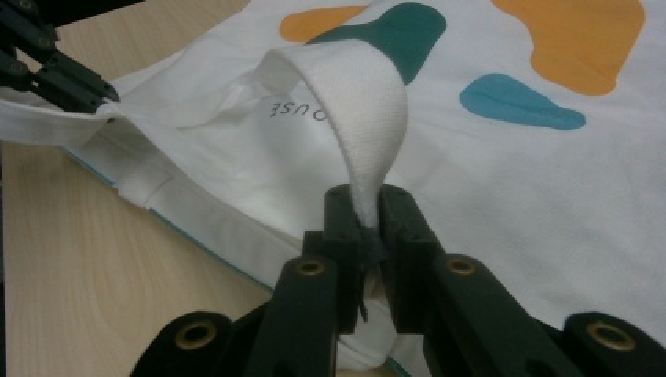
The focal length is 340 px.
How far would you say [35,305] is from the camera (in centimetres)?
19.4

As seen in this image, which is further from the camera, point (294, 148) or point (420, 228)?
point (294, 148)

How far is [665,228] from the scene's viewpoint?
0.198 m

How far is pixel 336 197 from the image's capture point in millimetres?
105

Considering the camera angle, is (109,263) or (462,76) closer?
(109,263)

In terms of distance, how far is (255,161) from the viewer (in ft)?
0.626

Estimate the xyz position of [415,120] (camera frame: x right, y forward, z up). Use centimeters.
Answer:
(6.1, 25.3, 5.0)

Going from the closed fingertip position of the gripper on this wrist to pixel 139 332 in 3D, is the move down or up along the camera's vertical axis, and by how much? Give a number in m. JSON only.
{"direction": "down", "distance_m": 0.072}

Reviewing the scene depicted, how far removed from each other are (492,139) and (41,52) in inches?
11.50

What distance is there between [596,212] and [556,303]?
0.069 meters

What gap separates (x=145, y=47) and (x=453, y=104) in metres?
0.303

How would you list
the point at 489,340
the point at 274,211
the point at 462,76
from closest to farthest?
the point at 489,340, the point at 274,211, the point at 462,76

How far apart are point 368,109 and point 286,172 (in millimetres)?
91

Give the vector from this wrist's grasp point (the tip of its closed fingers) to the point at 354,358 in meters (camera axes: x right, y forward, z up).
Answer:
(0.001, 0.040, -0.070)

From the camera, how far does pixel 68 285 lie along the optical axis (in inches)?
7.92

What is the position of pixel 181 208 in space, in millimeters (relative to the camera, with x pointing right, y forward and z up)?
(-95, 214, -12)

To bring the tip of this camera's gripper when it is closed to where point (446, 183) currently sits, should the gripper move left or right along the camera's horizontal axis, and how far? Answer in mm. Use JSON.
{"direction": "right", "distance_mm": 65}

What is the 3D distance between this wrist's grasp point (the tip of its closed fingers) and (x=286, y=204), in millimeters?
68

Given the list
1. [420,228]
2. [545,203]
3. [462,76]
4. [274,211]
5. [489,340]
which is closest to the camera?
[489,340]

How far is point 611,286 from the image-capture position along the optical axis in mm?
180

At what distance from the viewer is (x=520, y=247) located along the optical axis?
195 mm

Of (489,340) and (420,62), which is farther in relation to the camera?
(420,62)

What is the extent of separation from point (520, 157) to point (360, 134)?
177 mm

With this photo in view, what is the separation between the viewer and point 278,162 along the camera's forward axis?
0.183 m

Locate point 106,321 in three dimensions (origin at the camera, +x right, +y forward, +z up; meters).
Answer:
(-0.126, 0.189, -0.074)

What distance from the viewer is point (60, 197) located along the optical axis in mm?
239

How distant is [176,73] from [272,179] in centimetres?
17.2
